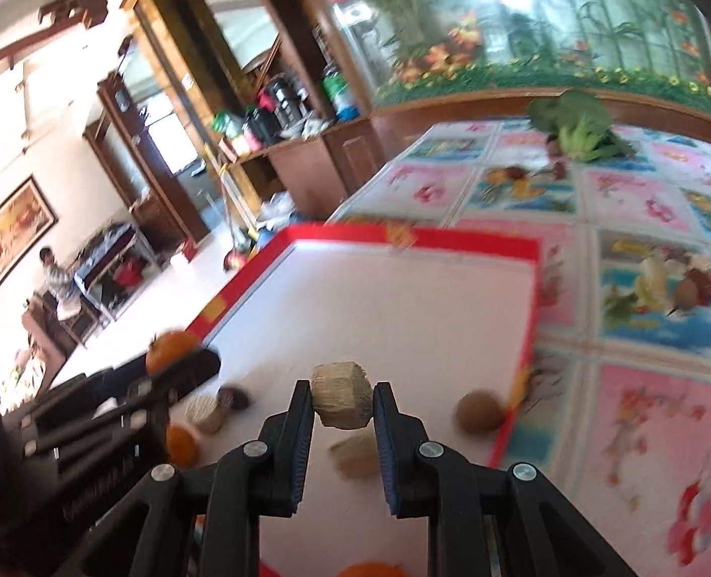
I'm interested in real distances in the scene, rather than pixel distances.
Can you estimate how far point (x=494, y=223) is from point (x=185, y=252)? Answer in a sentence.
Answer: They're about 3349 mm apart.
distance camera point (x=183, y=379)
Tell me briefly.
Answer: 120 mm from the camera.
In terms of depth, which comes first from the camera: point (x=145, y=169) or point (x=543, y=505)? Tell me briefly.
Answer: Going with point (x=543, y=505).
